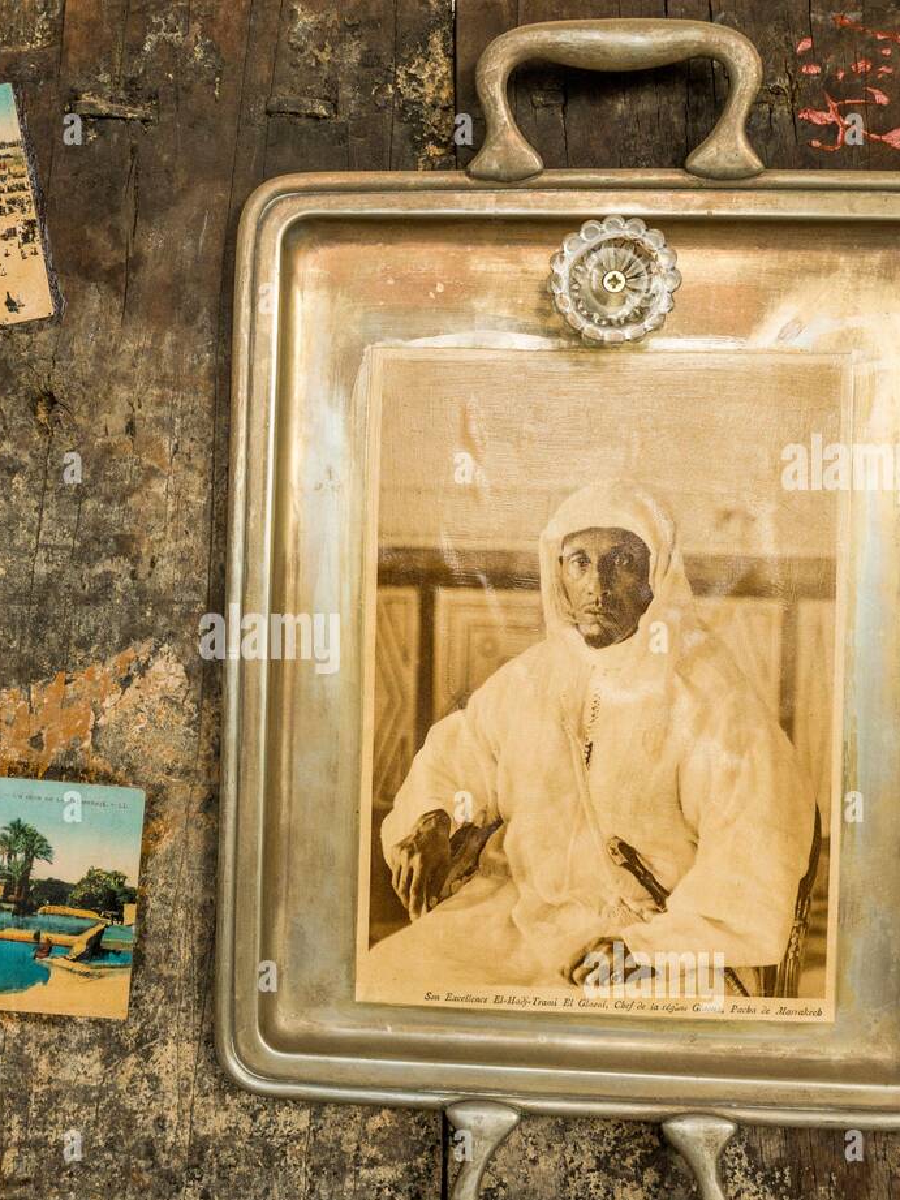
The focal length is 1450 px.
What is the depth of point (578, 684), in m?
0.55
